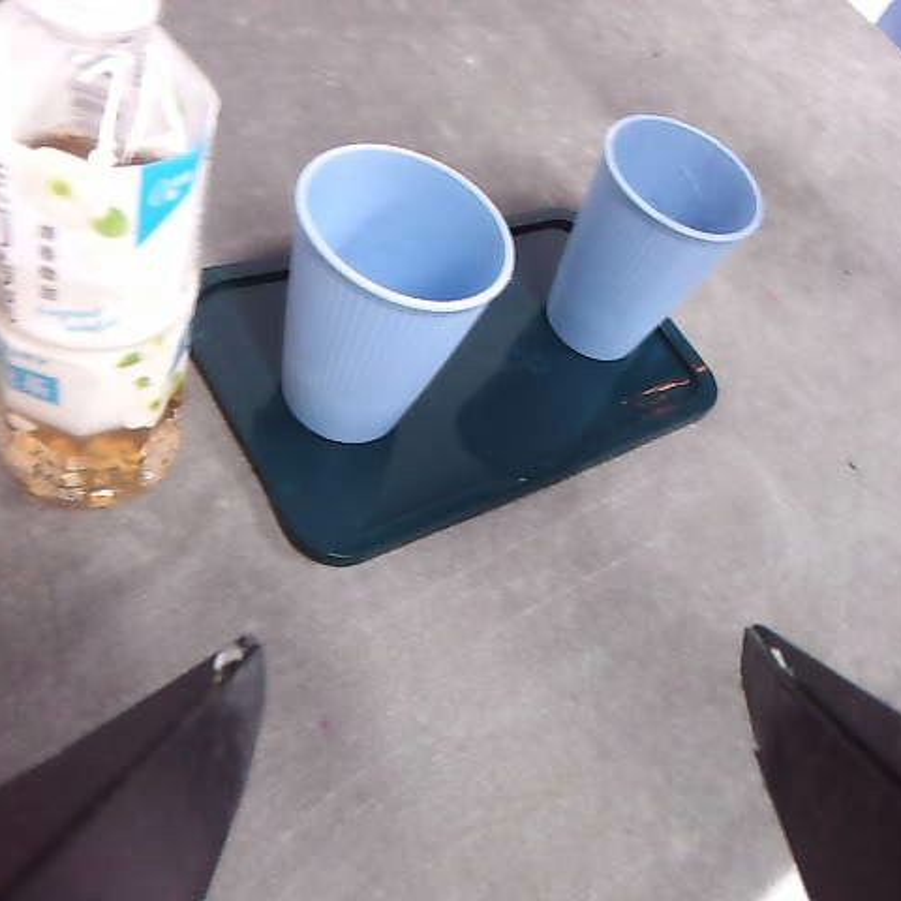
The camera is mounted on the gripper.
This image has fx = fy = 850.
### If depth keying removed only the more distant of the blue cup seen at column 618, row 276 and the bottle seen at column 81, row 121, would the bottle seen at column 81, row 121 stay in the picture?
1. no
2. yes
2

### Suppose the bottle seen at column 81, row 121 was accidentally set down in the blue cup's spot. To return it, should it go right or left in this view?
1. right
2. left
2

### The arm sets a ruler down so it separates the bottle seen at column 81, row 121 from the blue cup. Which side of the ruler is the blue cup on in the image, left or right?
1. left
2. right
2

